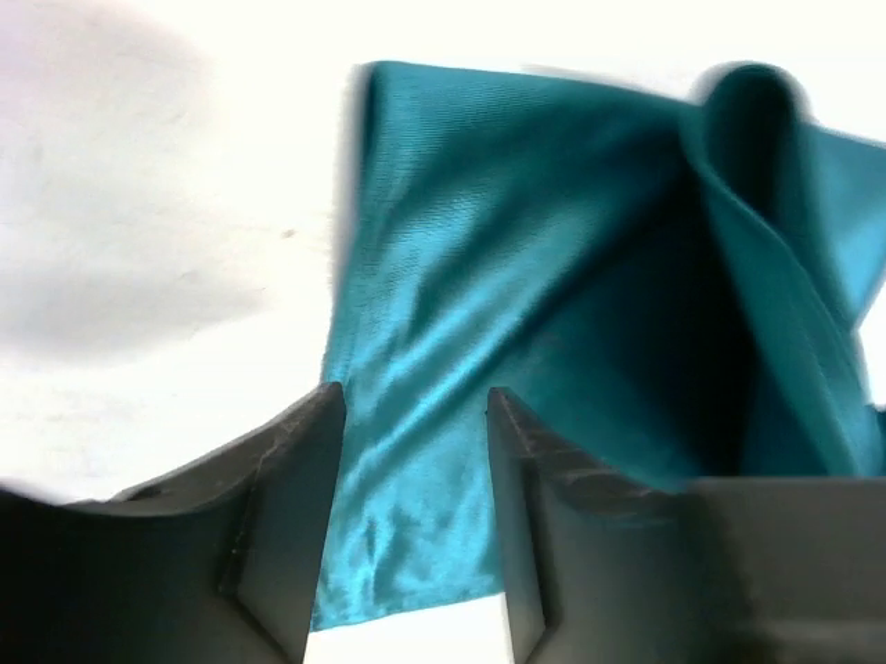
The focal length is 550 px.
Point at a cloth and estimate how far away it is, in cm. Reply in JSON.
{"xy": [656, 266], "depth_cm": 21.2}
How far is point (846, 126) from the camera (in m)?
0.23
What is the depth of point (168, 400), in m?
0.17
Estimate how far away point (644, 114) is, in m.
0.19
